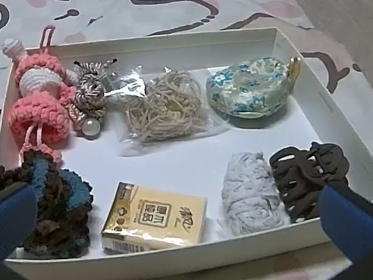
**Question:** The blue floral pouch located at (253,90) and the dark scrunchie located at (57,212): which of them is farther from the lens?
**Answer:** blue floral pouch

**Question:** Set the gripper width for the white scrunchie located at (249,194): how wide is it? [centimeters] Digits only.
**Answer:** 4.4

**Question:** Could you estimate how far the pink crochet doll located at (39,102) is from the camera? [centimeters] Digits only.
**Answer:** 39.7

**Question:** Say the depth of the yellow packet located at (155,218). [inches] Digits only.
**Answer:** 12.8

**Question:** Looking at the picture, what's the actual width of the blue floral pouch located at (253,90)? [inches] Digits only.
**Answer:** 3.7

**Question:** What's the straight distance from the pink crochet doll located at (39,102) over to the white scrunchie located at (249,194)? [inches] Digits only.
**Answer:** 8.2

